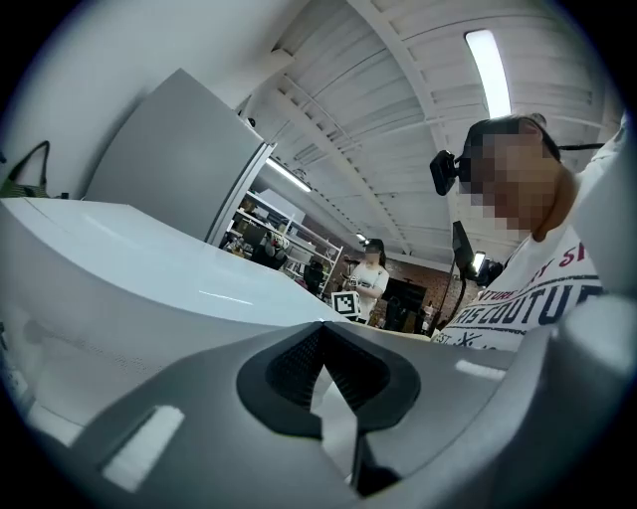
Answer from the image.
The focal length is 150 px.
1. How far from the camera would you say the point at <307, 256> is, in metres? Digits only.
5.498
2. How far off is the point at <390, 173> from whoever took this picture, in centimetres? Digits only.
220.9
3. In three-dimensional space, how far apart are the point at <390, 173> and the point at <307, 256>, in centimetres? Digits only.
397.5
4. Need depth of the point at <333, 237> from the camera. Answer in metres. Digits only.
4.667
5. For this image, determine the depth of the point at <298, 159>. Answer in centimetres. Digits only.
284.0
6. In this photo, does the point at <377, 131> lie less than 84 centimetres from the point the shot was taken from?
no
